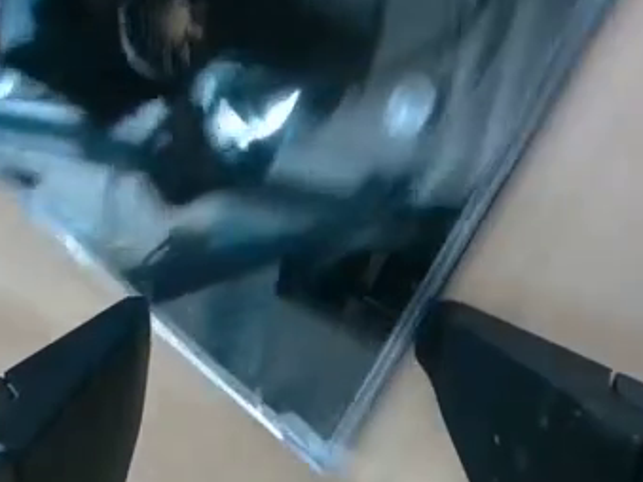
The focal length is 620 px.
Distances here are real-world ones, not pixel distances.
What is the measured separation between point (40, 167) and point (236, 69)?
0.234 ft

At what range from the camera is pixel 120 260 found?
14.8 cm

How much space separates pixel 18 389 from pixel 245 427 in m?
0.07

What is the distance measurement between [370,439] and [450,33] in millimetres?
73

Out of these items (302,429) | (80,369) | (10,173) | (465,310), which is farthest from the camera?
(10,173)

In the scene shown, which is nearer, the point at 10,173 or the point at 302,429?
the point at 302,429

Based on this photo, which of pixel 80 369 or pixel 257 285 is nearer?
pixel 80 369

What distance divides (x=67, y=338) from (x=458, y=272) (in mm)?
63

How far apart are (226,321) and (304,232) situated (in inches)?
1.13

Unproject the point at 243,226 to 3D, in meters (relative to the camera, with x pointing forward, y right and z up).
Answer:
(0.127, -0.016, 0.003)

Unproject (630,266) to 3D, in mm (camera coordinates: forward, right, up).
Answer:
(93, 43, -4)

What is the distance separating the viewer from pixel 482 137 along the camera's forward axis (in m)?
0.10

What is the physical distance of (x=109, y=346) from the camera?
0.08 meters

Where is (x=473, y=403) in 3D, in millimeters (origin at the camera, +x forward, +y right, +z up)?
(92, 22, -23)

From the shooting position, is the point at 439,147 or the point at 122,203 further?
the point at 122,203

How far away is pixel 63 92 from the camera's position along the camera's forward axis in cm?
15.2

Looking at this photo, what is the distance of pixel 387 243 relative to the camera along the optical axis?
11.1cm

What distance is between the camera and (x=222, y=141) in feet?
0.42

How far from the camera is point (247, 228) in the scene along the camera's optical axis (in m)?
0.13

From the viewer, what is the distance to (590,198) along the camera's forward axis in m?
0.09

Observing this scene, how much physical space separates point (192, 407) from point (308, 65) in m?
0.08

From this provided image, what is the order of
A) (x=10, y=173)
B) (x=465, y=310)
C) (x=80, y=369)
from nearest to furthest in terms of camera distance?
(x=80, y=369), (x=465, y=310), (x=10, y=173)

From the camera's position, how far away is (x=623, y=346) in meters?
0.09
